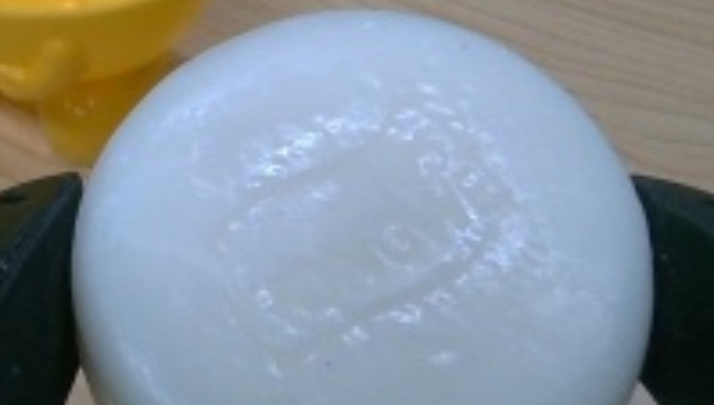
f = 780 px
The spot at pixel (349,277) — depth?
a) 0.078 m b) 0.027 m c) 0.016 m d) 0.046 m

a

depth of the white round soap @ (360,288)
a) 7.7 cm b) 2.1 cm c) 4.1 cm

a

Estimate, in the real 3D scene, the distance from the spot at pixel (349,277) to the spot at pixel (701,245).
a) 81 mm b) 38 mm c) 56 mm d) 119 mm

b

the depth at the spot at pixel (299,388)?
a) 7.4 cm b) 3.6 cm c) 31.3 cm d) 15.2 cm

a

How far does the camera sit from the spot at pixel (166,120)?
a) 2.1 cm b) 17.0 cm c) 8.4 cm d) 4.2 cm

c

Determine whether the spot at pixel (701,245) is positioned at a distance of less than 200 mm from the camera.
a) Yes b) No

a

